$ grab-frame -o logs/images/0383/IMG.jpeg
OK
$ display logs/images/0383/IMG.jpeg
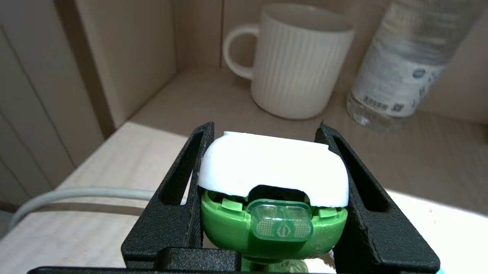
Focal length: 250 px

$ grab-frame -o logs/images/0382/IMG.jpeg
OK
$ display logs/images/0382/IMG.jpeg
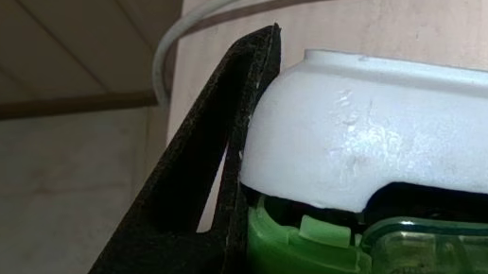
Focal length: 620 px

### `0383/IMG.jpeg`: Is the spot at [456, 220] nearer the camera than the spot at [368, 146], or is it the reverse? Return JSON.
{"value": "spot at [456, 220]"}

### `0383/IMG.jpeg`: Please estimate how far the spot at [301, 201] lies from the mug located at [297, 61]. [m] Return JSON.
{"value_m": 0.184}

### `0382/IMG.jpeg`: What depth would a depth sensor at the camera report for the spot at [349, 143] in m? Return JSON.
{"value_m": 0.075}

